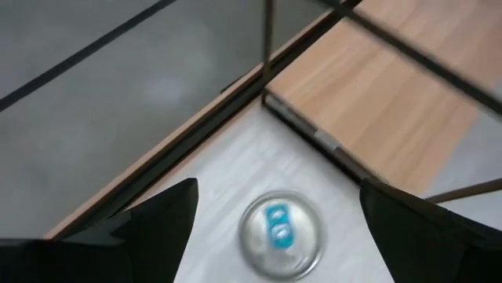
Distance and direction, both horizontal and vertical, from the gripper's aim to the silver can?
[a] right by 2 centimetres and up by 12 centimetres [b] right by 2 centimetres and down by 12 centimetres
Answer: b
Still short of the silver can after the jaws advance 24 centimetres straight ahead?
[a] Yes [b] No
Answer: b
